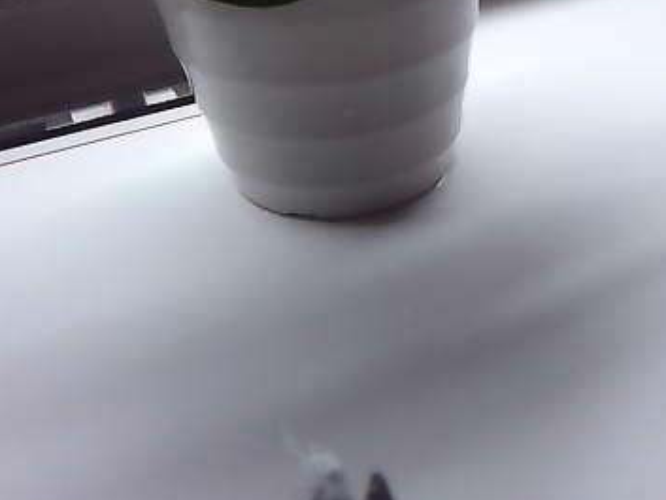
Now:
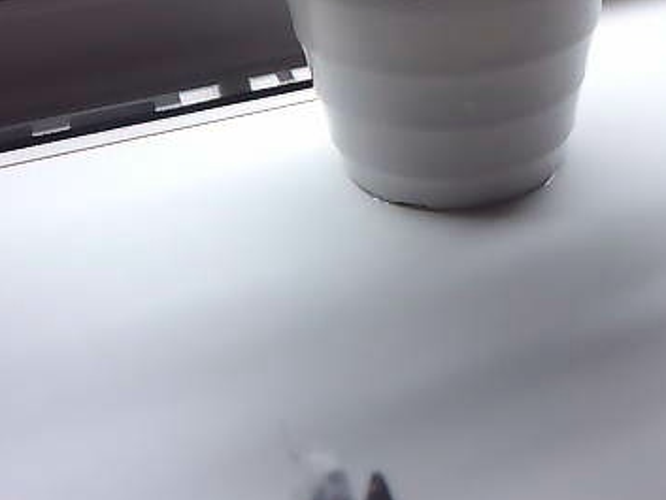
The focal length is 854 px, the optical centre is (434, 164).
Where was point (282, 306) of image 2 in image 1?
[167, 326]
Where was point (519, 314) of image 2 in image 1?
[407, 317]
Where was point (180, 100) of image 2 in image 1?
[71, 118]
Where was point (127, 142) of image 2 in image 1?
[12, 165]
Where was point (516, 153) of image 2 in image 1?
[402, 158]
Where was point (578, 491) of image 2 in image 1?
[460, 488]
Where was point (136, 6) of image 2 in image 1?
[15, 26]
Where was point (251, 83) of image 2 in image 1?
[141, 101]
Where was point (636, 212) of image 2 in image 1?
[523, 210]
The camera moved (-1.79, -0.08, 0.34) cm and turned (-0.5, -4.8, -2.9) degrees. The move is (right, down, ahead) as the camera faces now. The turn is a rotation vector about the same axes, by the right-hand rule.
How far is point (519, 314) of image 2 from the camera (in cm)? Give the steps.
Same point in image 1: (407, 317)
Lens distortion: small
With the camera's turn undone = (407, 317) rotated by (0.5, 4.8, 2.9) degrees = (471, 310)
Disparity in x = 471 - 519 = -48 px
Pixels from centre = 471 - 434 = 37 px
Depth = (focal length * move right - pixels from centre * move ahead) / disparity = (854 * (-1.79) - 37 * 0.34) / (-48) = (-1528.66 - 12.58) / (-48) = -1541.24 / (-48) = 32.1 cm
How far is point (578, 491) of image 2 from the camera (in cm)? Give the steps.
Same point in image 1: (460, 488)
Lens distortion: small
With the camera's turn undone = (460, 488) rotated by (0.5, 4.8, 2.9) degrees = (515, 484)
Disparity in x = 515 - 578 = -63 px
Pixels from centre = 515 - 434 = 81 px
Depth = (focal length * move right - pixels from centre * move ahead) / disparity = (854 * (-1.79) - 81 * 0.34) / (-63) = (-1528.66 - 27.54) / (-63) = -1556.2 / (-63) = 24.7 cm
